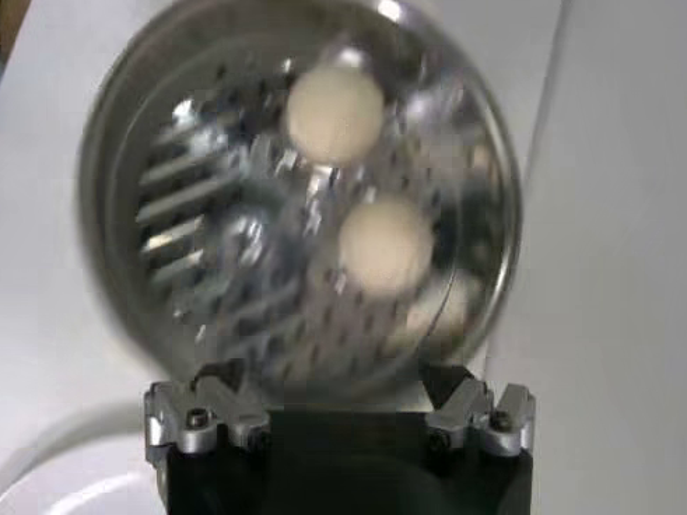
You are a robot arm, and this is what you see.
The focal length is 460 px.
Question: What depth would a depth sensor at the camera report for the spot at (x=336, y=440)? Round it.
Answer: The spot at (x=336, y=440) is at a depth of 15 cm.

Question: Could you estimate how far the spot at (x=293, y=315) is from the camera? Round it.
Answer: The spot at (x=293, y=315) sits 35 cm from the camera.

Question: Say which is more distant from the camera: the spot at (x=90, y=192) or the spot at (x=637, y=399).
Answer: Between the spot at (x=90, y=192) and the spot at (x=637, y=399), the greater distance from the camera belongs to the spot at (x=637, y=399).

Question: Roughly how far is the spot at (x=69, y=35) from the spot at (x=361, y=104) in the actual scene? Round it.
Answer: The real-world distance between the spot at (x=69, y=35) and the spot at (x=361, y=104) is approximately 33 cm.

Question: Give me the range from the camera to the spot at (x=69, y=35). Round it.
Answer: The image puts the spot at (x=69, y=35) at a depth of 45 cm.

